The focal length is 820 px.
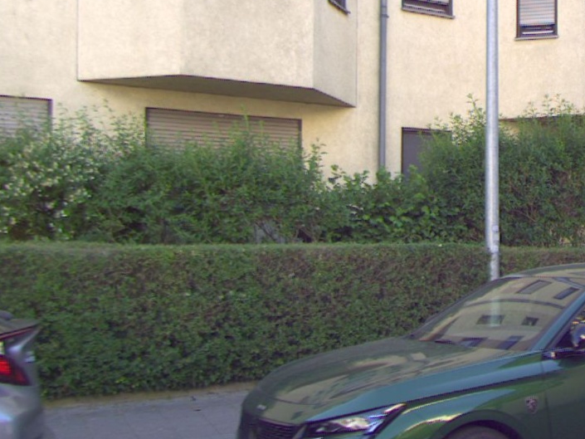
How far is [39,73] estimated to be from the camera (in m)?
10.6

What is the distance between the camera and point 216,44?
10211 mm

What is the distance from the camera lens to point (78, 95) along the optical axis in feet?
35.1

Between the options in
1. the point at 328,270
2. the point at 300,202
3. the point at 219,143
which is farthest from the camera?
the point at 219,143

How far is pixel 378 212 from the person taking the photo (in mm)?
10025

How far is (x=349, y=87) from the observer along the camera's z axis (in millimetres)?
11781

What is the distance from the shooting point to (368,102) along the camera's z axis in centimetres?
1194

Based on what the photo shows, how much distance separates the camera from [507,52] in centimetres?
1250

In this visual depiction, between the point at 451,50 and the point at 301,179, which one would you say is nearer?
the point at 301,179

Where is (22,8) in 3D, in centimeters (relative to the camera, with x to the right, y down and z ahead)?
(-305, -237, 1049)

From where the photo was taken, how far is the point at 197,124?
11.2 metres

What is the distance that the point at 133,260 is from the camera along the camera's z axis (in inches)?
304

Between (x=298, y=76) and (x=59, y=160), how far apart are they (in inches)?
122

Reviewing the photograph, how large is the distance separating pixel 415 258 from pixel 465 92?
4.71 metres

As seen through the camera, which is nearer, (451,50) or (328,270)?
(328,270)

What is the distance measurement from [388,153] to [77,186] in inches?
176

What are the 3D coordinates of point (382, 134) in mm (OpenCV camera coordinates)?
(1337, -1200, 12042)

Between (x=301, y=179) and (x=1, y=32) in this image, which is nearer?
(x=301, y=179)

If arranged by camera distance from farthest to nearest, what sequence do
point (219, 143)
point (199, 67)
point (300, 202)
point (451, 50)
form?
point (451, 50) > point (219, 143) > point (199, 67) > point (300, 202)

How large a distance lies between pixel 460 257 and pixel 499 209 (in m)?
1.52

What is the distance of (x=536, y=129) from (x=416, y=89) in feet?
6.57

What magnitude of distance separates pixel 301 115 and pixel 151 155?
2.74 meters

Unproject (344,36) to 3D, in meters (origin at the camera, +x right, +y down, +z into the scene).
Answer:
(0.76, -2.47, 11.66)
